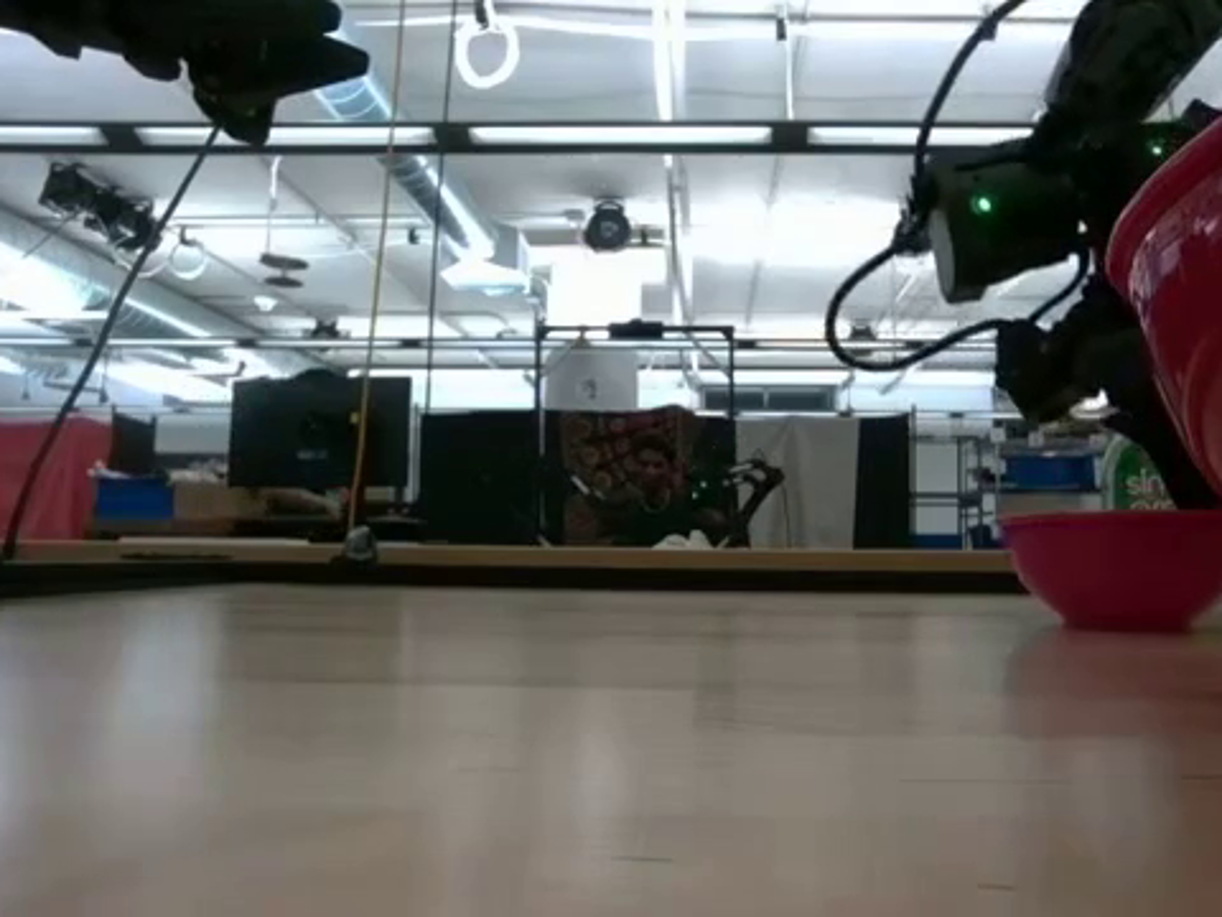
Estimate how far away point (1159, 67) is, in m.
0.399
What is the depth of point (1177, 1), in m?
0.402
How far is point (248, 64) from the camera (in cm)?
42.0
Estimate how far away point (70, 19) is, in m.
0.375
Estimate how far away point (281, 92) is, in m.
0.427
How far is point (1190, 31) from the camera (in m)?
0.399
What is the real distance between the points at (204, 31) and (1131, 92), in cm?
43.1
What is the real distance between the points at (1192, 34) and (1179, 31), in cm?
0.6
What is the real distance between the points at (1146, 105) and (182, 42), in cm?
47.9
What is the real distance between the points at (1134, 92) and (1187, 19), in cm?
4.2
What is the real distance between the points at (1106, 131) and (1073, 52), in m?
0.048
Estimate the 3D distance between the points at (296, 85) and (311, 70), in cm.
1.2
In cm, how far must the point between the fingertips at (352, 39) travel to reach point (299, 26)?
2.9
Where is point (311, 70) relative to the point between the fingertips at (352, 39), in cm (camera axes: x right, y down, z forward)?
-2.8, 0.6, 1.8
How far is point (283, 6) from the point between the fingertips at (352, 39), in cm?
3.6
